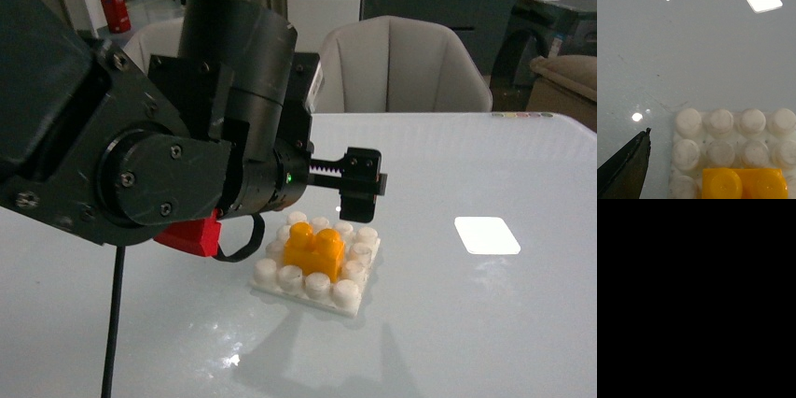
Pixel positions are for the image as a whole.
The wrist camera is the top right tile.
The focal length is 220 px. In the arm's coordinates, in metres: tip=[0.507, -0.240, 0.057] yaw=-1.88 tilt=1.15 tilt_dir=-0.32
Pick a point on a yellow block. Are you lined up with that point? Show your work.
Yellow block: pixel (741, 188)
Spot straight below the gripper: (721, 166)
Error right in the picture ≈ 0.014 m
Error up in the picture ≈ -0.014 m
Picture right, in the arm's axes = (cos(yaw), sin(yaw)) = (cos(-1.88), sin(-1.88)) = (-0.304, -0.953)
Picture up, in the arm's axes = (-sin(yaw), cos(yaw)) = (0.953, -0.304)
Move = error right · picture right + error up · picture up = 0.014 · (-0.304, -0.953) + (-0.014) · (0.953, -0.304) = (-0.018, -0.009) m
Goal = tip + move = (0.507, -0.240) + (-0.018, -0.009) = (0.489, -0.249) m
Distance to move = √((-0.018)² + (-0.009)²) = 0.02012 m
Lined up (within 0.02 m)? 0.02012 ≥ 0.02, so no
